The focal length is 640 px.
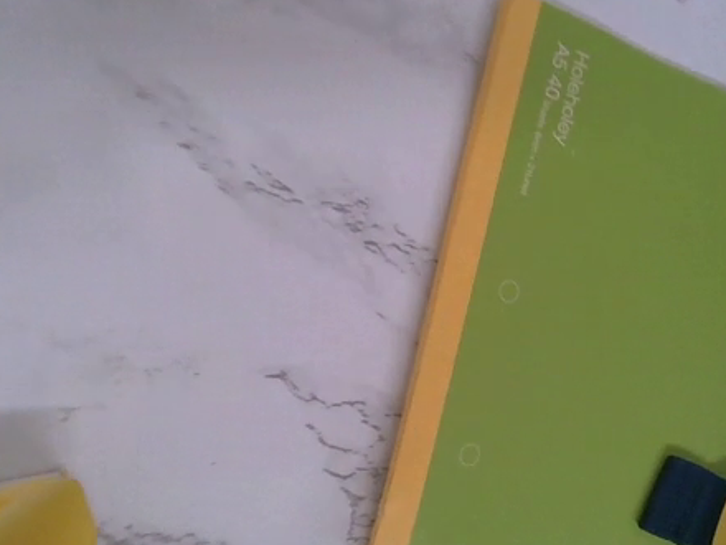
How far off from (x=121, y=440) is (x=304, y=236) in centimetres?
6.8

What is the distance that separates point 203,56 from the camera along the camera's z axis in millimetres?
164

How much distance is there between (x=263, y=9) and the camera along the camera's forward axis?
168 mm

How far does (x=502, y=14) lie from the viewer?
18.3 cm

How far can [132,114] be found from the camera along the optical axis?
0.524 ft

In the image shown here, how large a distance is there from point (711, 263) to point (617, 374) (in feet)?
0.160

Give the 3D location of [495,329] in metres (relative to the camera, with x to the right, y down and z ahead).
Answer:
(0.037, 0.016, 0.178)

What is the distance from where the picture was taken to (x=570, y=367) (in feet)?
0.603

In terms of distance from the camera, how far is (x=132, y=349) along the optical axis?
0.520 feet

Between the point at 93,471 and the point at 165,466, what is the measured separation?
17 mm

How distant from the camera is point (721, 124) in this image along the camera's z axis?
201mm

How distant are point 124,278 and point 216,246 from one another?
0.076 feet

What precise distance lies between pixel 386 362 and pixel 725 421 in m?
0.116

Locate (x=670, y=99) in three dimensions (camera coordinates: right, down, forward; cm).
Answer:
(9.4, -5.3, 19.6)

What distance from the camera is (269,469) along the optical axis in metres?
0.167

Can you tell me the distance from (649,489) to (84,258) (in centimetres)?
17.3

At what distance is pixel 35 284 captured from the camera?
0.153m

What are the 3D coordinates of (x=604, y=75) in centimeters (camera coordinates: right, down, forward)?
(7.1, -5.8, 18.9)
